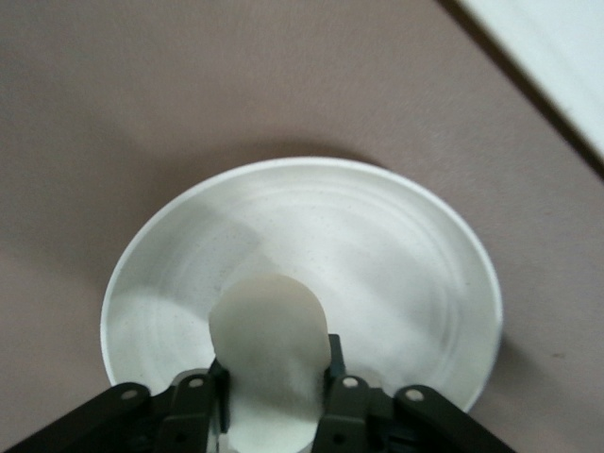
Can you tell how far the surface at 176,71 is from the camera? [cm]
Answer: Approx. 15.3 cm.
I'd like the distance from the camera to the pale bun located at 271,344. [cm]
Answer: Approx. 12.6 cm.
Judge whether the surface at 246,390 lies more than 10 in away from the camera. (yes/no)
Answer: No.
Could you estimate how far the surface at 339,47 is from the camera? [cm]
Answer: Approx. 15.4 cm.
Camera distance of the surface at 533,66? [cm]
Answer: Approx. 16.0 cm.
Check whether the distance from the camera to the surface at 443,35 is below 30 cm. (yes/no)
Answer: Yes.
